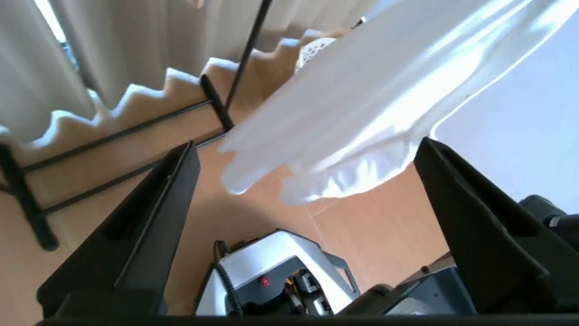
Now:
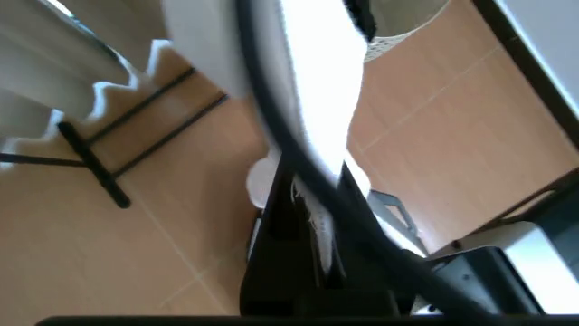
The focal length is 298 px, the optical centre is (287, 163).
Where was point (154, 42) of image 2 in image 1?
[131, 85]
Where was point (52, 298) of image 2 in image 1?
out of view
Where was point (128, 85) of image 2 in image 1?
[90, 119]
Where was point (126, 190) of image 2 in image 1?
[56, 230]
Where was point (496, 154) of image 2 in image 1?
[419, 232]
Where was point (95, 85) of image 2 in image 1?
[54, 113]
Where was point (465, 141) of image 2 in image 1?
[396, 218]
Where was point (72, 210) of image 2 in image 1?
out of view
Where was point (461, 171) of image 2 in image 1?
[393, 245]
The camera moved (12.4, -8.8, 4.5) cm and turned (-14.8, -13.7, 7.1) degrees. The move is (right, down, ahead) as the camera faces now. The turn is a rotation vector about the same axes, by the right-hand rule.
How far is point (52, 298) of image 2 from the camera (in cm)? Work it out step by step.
Match in image 1: out of view, so can't triangulate
Estimated depth: about 112.1 cm
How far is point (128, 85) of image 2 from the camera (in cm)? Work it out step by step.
Match in image 1: (90, 119)
Lens distortion: small
Without the rotation = (90, 119) rotated by (14.8, 13.7, -7.1) degrees = (164, 66)
Shift in x = 164 - 128 = 36 px
Pixels from centre = 164 - 287 = -123 px
Depth = (focal length * move right - pixels from centre * move ahead) / shift = (298 * 12.4 - (-123) * 4.5) / 36 = (3695.2 - (-553.5)) / 36 = 4248.7 / 36 = 118.0 cm
